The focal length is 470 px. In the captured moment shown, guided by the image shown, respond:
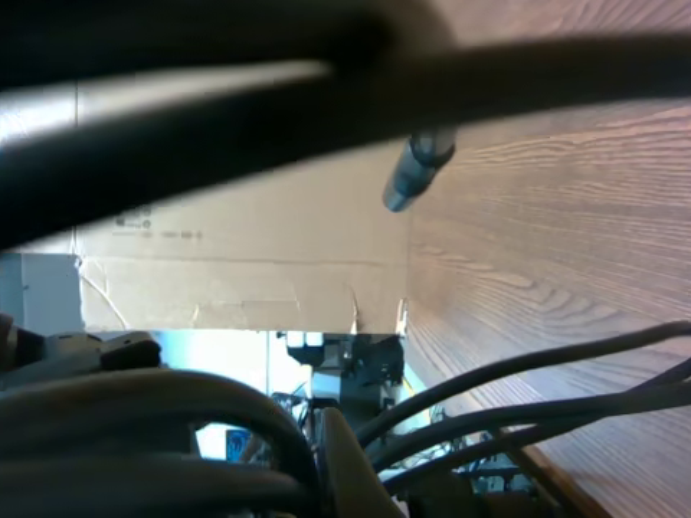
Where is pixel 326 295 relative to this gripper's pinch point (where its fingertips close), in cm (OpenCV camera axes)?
(-3.6, 4.3, 90.1)

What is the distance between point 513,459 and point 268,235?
0.609 meters

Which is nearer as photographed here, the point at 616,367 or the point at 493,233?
the point at 616,367

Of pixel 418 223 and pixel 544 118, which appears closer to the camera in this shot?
pixel 544 118

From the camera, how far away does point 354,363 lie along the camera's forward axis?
142.63 inches

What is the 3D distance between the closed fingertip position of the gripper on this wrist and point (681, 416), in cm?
37.9

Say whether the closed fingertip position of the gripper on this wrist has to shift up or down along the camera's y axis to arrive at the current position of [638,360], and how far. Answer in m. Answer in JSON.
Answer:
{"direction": "down", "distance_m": 0.049}

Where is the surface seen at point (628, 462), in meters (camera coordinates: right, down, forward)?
(0.239, 0.172, 0.410)

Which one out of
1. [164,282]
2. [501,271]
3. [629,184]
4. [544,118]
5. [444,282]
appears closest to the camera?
[629,184]

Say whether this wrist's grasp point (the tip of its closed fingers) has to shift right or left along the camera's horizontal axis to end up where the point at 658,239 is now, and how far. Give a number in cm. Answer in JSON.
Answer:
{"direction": "right", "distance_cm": 25.3}

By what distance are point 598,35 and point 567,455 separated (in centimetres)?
41.1

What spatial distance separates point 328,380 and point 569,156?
3.347 metres

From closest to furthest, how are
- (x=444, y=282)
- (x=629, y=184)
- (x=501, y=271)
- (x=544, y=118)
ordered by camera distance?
(x=629, y=184), (x=544, y=118), (x=501, y=271), (x=444, y=282)

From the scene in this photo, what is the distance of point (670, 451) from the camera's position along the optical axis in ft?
1.219

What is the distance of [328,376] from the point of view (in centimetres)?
364.1

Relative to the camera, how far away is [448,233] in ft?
2.586

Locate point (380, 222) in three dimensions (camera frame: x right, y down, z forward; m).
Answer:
(0.072, -0.077, 0.989)

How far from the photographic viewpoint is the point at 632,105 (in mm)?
411

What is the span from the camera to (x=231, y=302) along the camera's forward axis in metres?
0.961

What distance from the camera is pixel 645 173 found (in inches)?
15.63

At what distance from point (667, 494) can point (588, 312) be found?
0.157 m

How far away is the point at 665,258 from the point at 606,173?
3.89 inches

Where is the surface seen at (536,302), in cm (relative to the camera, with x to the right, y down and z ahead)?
(21.4, 4.9, 54.3)

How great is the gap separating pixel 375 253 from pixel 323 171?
0.666 feet

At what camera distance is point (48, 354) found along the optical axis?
215 mm

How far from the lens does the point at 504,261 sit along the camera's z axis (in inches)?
24.20

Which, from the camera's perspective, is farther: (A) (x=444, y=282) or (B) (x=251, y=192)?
(B) (x=251, y=192)
